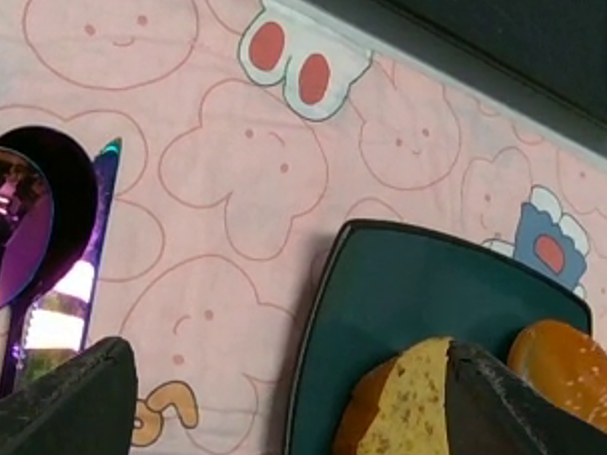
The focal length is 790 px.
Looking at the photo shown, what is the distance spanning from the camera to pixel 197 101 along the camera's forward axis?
0.309m

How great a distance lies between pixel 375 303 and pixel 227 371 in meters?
0.069

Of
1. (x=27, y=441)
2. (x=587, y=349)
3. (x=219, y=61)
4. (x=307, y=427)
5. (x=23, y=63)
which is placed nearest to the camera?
(x=27, y=441)

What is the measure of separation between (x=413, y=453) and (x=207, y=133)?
0.148 metres

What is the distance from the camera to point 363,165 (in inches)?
13.96

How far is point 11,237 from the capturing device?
23.6cm

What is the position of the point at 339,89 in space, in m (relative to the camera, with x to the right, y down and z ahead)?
(0.016, -0.061, 0.354)

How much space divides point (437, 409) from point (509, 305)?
8.2 centimetres

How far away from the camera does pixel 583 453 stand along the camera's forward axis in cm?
8.9

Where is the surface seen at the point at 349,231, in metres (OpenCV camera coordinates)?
(0.019, 0.002, 0.316)

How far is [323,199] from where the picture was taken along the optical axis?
33.7 centimetres

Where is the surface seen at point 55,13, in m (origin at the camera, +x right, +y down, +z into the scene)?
(-0.087, -0.075, 0.281)

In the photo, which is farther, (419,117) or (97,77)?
(419,117)

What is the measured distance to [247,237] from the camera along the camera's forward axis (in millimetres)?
311

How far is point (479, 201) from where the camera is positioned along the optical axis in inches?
15.67

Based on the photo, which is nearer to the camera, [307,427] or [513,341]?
[307,427]

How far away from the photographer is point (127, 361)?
142mm

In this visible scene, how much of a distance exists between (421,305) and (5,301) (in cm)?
17.2

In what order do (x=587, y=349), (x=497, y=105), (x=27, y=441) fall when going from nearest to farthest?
(x=27, y=441), (x=587, y=349), (x=497, y=105)

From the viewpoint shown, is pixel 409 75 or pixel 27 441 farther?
pixel 409 75

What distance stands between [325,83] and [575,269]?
19.0cm

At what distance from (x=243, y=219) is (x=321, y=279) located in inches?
1.53

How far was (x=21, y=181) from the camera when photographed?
0.768ft
